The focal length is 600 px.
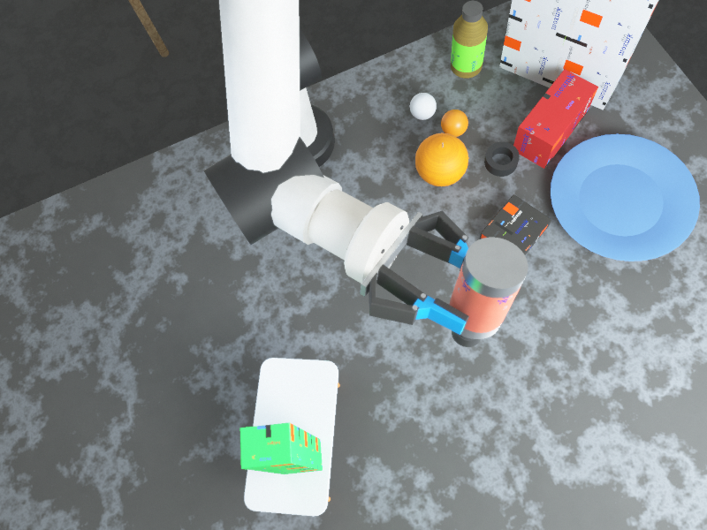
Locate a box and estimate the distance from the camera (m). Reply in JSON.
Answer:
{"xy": [279, 449], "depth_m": 0.561}

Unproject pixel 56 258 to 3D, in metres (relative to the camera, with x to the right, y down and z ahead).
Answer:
(-0.479, -0.011, 0.968)

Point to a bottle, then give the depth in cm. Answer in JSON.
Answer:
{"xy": [468, 41], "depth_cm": 92.8}

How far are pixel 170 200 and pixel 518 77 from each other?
2.006 ft

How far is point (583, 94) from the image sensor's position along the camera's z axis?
0.899 meters

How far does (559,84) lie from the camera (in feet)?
2.984

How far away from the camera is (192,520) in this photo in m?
0.805

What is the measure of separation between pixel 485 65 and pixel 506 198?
251 mm

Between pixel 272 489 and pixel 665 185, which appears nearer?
pixel 272 489

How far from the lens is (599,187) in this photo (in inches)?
35.89

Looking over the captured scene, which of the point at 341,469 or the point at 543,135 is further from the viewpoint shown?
the point at 543,135

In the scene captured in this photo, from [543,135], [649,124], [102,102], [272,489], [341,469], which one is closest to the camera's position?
[272,489]

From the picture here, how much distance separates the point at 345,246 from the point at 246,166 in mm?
124

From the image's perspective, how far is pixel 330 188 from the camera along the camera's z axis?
58.8 centimetres

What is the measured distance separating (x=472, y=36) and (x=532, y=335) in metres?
0.462

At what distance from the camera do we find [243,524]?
79.7cm

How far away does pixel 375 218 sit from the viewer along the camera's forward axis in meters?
0.551

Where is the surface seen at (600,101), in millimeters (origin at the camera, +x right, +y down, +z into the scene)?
(390, -259, 948)

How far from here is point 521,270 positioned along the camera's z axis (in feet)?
1.631
